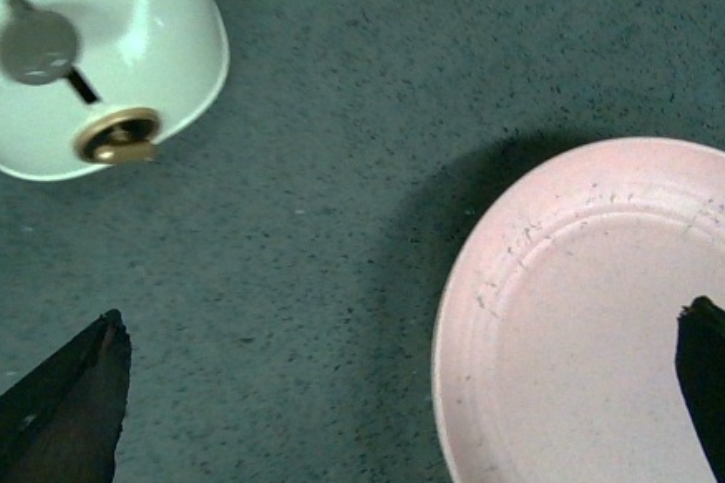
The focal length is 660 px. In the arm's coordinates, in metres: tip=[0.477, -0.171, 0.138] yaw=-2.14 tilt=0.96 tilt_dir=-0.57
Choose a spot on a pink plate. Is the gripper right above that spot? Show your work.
Pink plate: pixel (576, 460)
Where the gripper would land: (344, 440)
Error right in the picture ~ 0.105 m
Error up in the picture ~ -0.006 m
Picture right, in the arm's axes = (cos(yaw), sin(yaw)) = (cos(-2.14), sin(-2.14)) = (-0.539, -0.842)
Picture up, in the arm's axes = (-sin(yaw), cos(yaw)) = (0.842, -0.539)
Move = error right * picture right + error up * picture up = 0.105 * (-0.539, -0.842) + (-0.006) * (0.842, -0.539) = (-0.062, -0.085) m
New position = tip + move = (0.477, -0.171) + (-0.062, -0.085) = (0.415, -0.256) m
Length of the move = sqrt((-0.062)**2 + (-0.085)**2) = 0.105 m
Lined up (within 0.02 m)? 0.105 >= 0.02, so no
